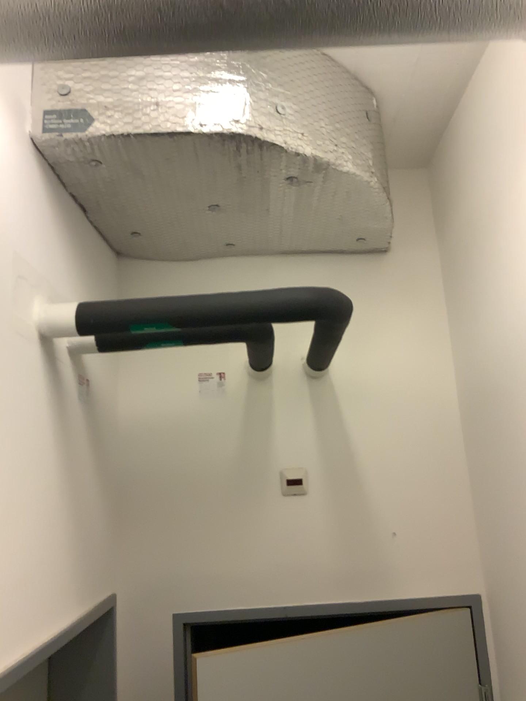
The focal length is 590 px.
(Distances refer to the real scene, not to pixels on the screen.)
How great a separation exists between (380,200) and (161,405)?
3.32ft

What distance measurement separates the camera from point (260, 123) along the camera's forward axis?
146 cm

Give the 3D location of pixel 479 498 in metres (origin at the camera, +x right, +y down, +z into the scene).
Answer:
(0.70, 0.50, 1.90)

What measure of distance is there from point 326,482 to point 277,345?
1.63 feet

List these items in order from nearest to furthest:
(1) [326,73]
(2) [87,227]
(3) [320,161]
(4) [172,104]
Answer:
1. (4) [172,104]
2. (3) [320,161]
3. (1) [326,73]
4. (2) [87,227]

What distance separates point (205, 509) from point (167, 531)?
0.14 m

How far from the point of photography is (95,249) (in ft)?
6.22

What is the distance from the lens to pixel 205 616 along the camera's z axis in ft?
6.03

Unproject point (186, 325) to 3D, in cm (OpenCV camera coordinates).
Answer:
(-19, -4, 145)

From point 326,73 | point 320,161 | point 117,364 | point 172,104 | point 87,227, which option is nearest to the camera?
point 172,104

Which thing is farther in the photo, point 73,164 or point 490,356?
point 490,356

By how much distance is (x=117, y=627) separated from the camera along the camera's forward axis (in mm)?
1859

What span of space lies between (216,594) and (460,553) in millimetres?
818

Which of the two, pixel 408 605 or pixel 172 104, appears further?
pixel 408 605

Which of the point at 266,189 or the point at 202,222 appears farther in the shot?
the point at 202,222

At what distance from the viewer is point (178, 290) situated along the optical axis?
2.17m

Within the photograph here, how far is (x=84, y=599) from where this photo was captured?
1530mm

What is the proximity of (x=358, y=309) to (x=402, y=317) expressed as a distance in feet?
0.53

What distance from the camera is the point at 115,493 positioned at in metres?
1.94

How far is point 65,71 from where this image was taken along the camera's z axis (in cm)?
144

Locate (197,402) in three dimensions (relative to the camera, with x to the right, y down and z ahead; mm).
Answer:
(-225, 208, 2049)

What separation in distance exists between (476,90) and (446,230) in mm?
496

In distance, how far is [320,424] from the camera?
2039mm
